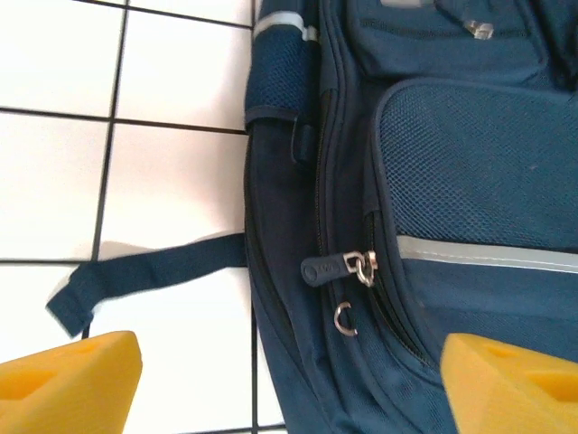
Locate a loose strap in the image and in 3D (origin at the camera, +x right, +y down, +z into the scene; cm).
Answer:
[145,281], at (-8.6, 3.8, 21.7)

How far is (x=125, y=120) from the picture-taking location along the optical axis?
0.25m

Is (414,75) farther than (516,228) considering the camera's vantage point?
Yes

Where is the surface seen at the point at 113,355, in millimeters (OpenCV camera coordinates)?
(-40, 31, 82)

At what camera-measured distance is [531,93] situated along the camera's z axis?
7.54 inches

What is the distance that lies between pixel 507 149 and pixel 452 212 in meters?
0.05

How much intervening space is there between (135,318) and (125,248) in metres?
0.04

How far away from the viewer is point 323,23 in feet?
0.75

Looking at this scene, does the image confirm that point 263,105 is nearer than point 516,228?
No

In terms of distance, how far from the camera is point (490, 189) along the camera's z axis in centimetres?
16.1

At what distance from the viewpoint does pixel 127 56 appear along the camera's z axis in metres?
0.26

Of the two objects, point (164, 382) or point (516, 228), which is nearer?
point (516, 228)

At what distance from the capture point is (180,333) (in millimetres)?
219

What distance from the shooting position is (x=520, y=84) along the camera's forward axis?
8.01 inches

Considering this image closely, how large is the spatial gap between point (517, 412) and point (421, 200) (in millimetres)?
97

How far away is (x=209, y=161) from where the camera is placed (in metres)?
0.26

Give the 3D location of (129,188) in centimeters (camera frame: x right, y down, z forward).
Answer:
(-10.5, -2.0, 23.7)

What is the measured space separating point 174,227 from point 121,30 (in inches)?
6.31
